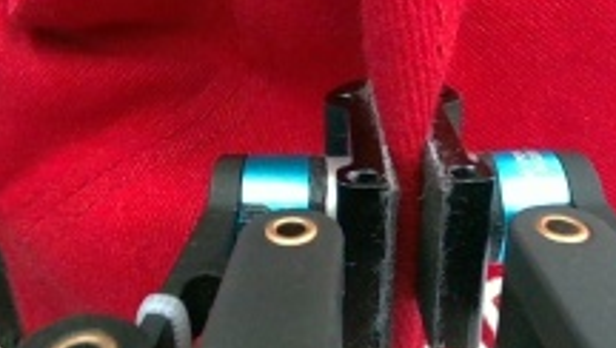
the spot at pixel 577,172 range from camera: 8.2 cm
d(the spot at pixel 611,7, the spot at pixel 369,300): 7.1 cm
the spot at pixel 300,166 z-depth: 8.6 cm
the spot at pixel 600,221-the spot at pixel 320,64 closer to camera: the spot at pixel 600,221
